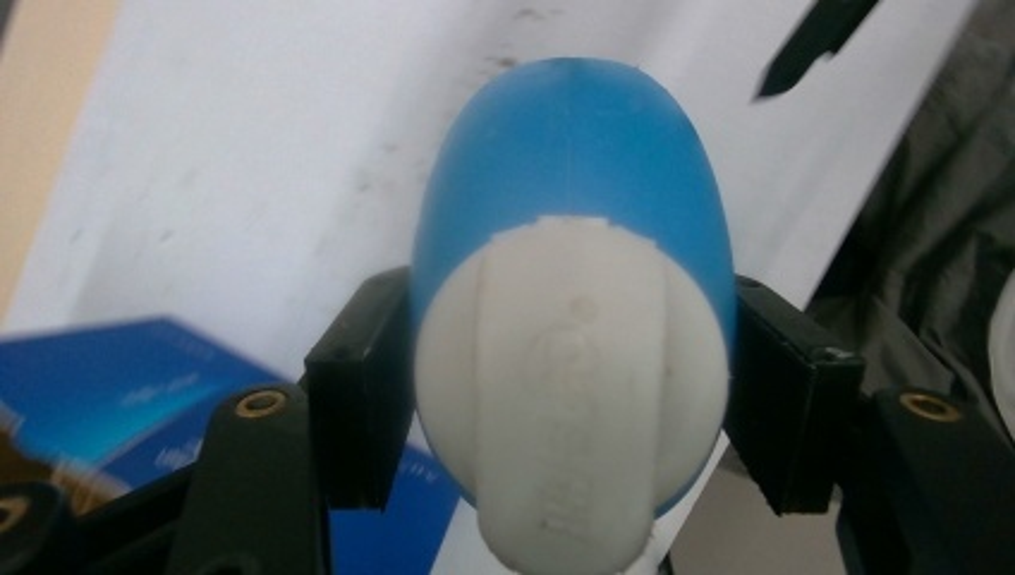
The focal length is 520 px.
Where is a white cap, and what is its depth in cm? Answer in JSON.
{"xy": [573, 372], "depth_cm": 6.0}
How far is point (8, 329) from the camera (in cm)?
38.4
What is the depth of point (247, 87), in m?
0.353
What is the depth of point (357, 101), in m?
0.348
